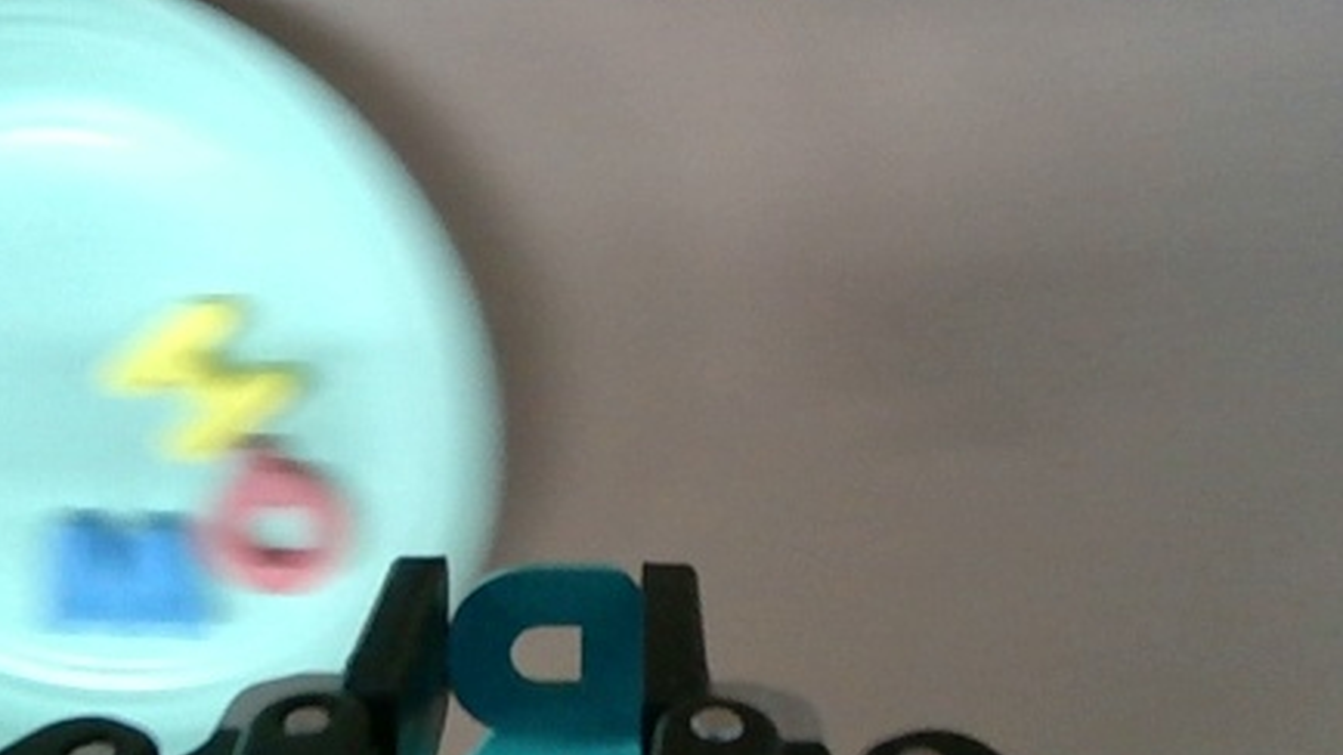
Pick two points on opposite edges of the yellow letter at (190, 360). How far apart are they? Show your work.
Real span ≈ 3.6 cm
Endpoints: (152, 319), (259, 436)
Apparent span = √((259 - 152)² + (436 - 319)²) = 159 px
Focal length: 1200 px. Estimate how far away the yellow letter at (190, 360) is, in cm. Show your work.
Distance from the camera = focal length × real span / apparent span = 1200 × 3.6 / 159 = 27.2 cm
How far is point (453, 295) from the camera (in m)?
0.273
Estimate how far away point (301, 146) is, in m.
0.261
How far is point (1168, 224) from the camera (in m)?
0.265
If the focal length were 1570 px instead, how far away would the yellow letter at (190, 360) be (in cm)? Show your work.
Distance from the camera = focal length × real span / apparent span = 1570 × 3.6 / 159 = 35.5 cm
